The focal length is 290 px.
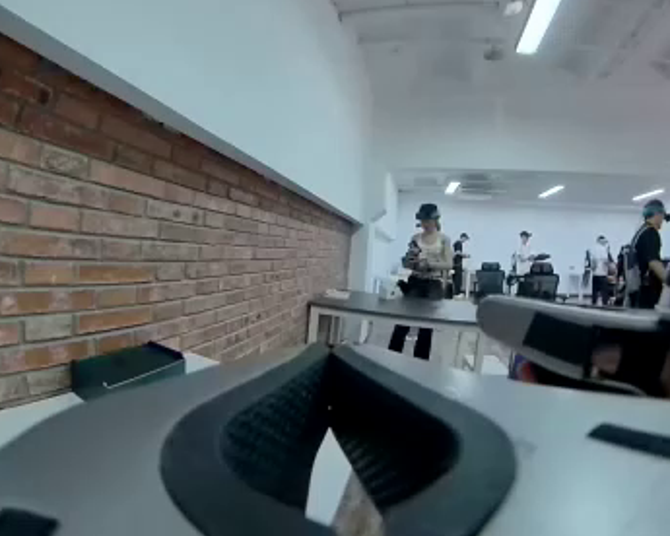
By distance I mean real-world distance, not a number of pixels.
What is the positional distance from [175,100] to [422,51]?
3.06 metres

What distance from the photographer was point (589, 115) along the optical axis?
263.9cm

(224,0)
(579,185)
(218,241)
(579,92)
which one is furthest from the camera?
(579,185)

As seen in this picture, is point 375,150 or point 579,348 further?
point 375,150

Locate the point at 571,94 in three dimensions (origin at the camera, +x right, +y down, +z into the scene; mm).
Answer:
(3027, -1998, 2653)

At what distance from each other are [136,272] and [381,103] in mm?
3444

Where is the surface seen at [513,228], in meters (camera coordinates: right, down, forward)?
(3.477, -0.650, 5.194)

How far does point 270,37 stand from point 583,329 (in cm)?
124.3

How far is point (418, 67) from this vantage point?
281.3cm

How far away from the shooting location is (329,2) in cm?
142.7

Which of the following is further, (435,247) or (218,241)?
(435,247)

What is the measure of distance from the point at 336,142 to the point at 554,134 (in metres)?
2.86

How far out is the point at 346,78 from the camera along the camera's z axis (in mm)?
1992

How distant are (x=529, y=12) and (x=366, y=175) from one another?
90.82 inches

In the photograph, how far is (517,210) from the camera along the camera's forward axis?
5.13m

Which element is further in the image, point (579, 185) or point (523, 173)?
point (579, 185)

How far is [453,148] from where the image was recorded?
3.11m

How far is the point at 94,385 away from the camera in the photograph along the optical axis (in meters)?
0.52

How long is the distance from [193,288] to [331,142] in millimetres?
1293

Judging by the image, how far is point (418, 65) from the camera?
277.1cm

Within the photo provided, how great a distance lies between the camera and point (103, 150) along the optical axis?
538 mm

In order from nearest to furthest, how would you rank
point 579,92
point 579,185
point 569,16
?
point 569,16
point 579,92
point 579,185

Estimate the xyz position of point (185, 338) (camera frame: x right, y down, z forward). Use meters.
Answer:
(-0.493, 0.252, 0.933)
